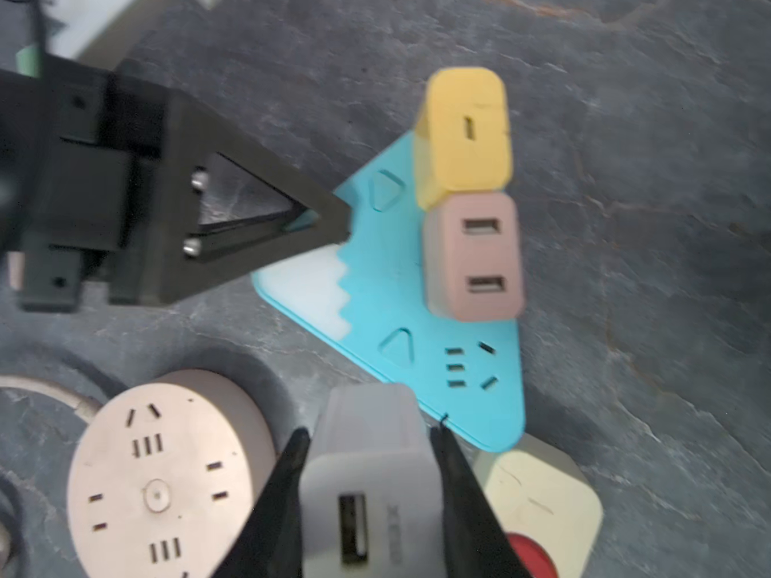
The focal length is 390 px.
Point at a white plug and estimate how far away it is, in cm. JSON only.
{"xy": [369, 484], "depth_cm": 6.5}
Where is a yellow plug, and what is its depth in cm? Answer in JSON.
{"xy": [461, 136], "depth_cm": 13.5}
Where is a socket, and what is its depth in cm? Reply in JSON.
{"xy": [472, 226], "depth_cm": 13.3}
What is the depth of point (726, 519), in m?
0.175
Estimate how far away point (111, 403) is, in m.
0.195
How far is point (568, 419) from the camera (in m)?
0.188
